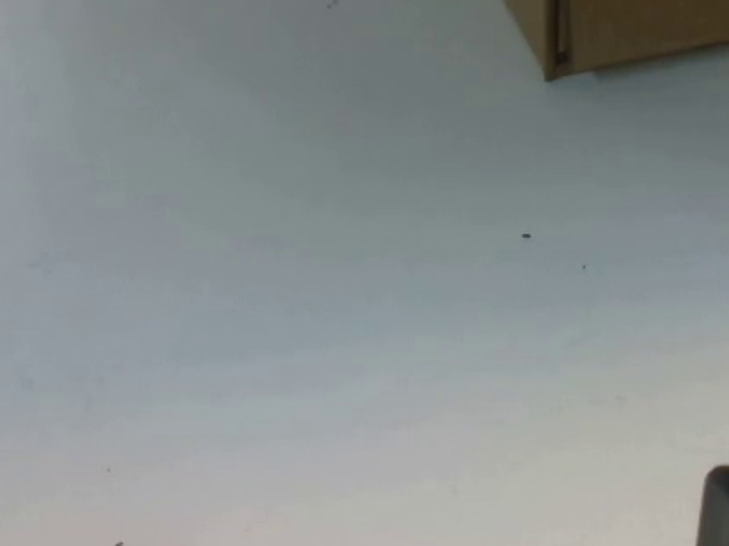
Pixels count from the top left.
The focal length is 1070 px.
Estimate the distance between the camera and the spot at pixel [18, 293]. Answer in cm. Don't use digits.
Thirty-seven centimetres

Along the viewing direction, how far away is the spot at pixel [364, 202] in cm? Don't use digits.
Thirty-nine centimetres

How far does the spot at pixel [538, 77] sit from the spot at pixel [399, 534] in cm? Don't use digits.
Twenty-three centimetres

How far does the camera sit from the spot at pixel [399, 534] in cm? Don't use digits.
Twenty-seven centimetres

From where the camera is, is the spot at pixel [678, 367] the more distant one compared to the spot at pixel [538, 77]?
Nope

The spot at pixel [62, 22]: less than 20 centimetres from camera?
Nope

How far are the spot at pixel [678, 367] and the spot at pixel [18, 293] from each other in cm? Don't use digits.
Twenty-two centimetres

